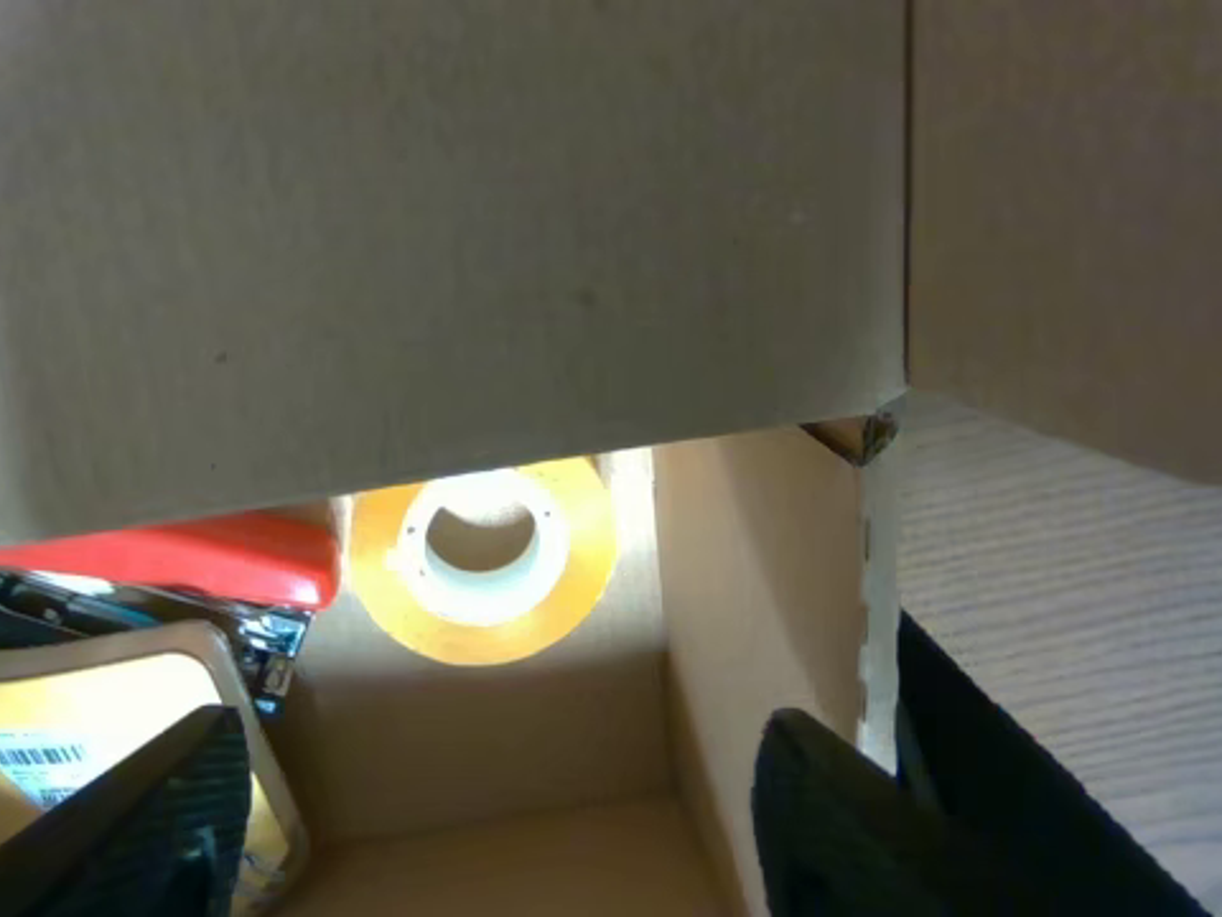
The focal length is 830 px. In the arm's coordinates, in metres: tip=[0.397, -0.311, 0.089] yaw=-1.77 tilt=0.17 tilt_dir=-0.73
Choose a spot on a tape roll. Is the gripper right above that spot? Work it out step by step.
Tape roll: pixel (474, 620)
Going straight down, the gripper lands at: (455, 497)
Offset right in the image ≈ 0.004 m
Offset up in the image ≈ -0.026 m
Image right, in the arm's axes = (cos(yaw), sin(yaw)) = (cos(-1.77), sin(-1.77)) = (-0.198, -0.980)
Image up, in the arm's axes = (-sin(yaw), cos(yaw)) = (0.980, -0.198)
Move = offset right × image right + offset up × image up = 0.004 × (-0.198, -0.980) + (-0.026) × (0.980, -0.198) = (-0.026, 0.001) m
New position = tip + move = (0.397, -0.311) + (-0.026, 0.001) = (0.371, -0.310) m
Distance to move = √((-0.026)² + 0.001²) = 0.026 m
Lined up (within 0.02 m)? 0.026 ≥ 0.02, so no
